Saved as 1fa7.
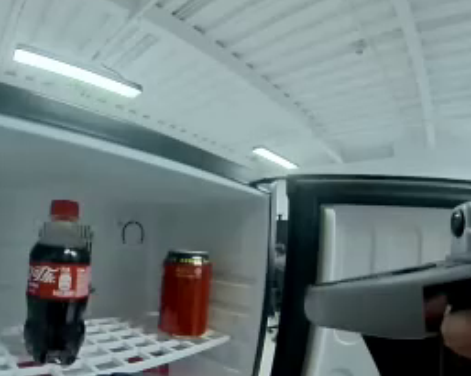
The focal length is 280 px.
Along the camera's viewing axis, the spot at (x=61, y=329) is 0.18 meters out.
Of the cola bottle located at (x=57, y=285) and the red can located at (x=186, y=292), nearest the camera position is the cola bottle.
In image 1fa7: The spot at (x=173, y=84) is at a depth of 2.90 meters.
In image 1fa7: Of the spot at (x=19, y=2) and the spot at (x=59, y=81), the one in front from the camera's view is the spot at (x=19, y=2).
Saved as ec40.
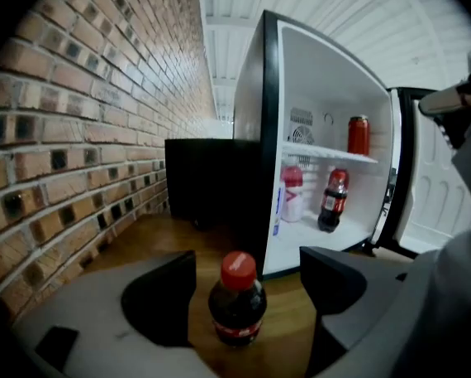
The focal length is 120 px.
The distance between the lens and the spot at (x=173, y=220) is 0.45 meters.
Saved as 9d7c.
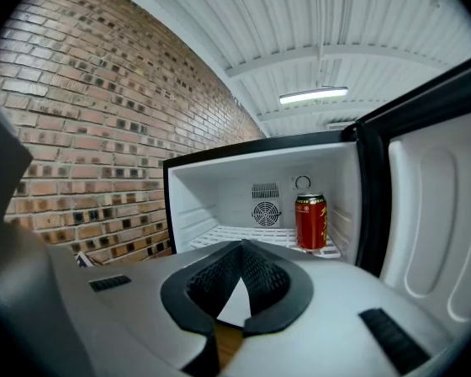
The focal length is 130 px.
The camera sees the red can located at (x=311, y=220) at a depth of 0.21 meters.
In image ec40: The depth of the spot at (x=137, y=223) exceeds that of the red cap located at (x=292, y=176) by 0.08 meters.
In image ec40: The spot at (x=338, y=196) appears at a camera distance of 0.24 meters.
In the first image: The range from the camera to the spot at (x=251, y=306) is 0.36 meters.
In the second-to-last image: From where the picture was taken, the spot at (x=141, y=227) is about 0.37 meters away.
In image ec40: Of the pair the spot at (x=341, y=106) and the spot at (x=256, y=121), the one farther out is the spot at (x=341, y=106).
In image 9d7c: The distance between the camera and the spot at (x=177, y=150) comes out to 0.78 meters.
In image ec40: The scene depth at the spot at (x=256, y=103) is 0.15 meters.
